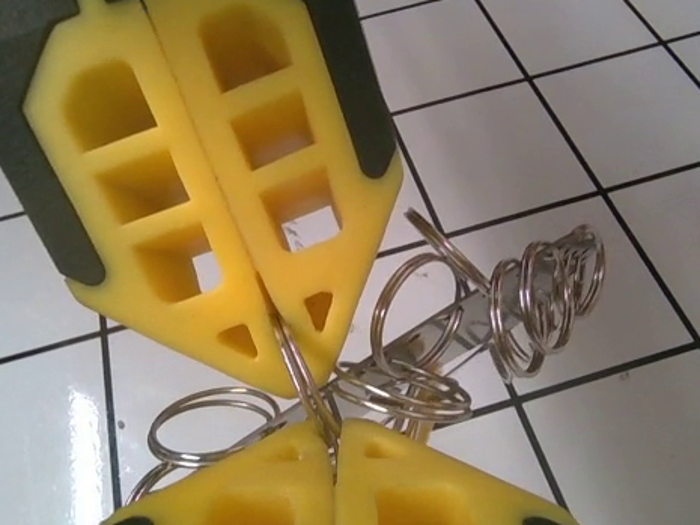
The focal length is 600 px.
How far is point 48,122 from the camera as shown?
75 millimetres

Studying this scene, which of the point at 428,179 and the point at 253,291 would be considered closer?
the point at 253,291

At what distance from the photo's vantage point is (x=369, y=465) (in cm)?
7.6

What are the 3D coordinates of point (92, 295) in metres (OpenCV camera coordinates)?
(-0.037, 0.005, 0.083)

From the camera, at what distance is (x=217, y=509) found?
0.071 m

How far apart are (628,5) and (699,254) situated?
0.211 m

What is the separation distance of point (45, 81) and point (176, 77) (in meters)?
0.017

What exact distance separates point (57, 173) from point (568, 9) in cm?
44.7

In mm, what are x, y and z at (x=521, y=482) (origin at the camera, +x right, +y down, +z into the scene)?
(79, 102, 283)

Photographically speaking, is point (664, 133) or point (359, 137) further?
point (664, 133)

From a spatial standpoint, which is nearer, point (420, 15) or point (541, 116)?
point (541, 116)

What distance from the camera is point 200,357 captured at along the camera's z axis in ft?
0.289

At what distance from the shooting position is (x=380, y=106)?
0.267 feet

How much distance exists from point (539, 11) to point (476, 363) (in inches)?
11.02

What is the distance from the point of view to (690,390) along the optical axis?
0.984 feet

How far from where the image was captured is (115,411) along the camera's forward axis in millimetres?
307

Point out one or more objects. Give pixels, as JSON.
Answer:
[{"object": "grey band", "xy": [441, 328]}]

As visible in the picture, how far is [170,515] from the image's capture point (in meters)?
0.065
